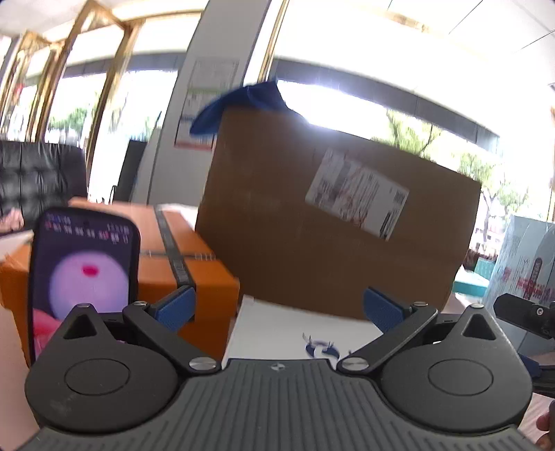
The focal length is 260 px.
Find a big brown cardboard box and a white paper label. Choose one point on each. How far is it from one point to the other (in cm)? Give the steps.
Big brown cardboard box: at (333, 222), depth: about 35.0 cm
White paper label: at (357, 198), depth: about 34.3 cm
Difference across the image: about 4.7 cm
Depth difference = 35.0 - 34.3 = 0.7 cm
Straight-line distance = sqrt(difference across the image^2 + depth difference^2) = sqrt(4.7^2 + 0.7^2) = 4.8 cm
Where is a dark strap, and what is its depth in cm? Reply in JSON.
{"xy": [180, 257], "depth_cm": 23.6}
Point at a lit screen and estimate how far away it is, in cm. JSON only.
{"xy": [83, 278], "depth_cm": 13.4}
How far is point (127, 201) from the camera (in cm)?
199.8
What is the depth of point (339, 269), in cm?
36.0
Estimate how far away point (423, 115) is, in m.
3.210
